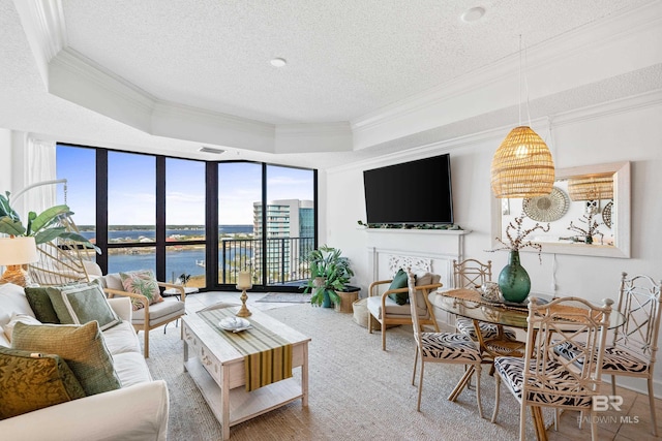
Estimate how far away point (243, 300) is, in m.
2.90
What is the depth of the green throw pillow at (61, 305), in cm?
227.1
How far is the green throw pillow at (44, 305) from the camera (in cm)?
227.7
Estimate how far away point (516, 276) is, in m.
2.39
